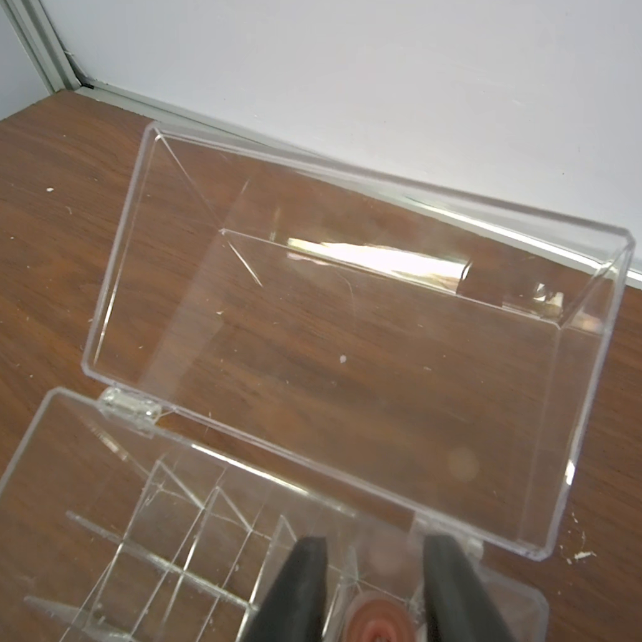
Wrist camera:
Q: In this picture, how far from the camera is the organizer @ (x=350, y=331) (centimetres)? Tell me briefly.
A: Depth: 30.9 centimetres.
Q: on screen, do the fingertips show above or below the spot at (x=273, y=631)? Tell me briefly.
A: The fingertips appear above the spot at (x=273, y=631) in the camera image.
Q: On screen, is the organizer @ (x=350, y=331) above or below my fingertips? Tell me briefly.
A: The organizer @ (x=350, y=331) appears above the fingertips in the picture.
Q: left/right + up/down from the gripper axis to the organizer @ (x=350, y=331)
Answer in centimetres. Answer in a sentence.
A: Shift 0.5 centimetres to the left and 5.9 centimetres down.
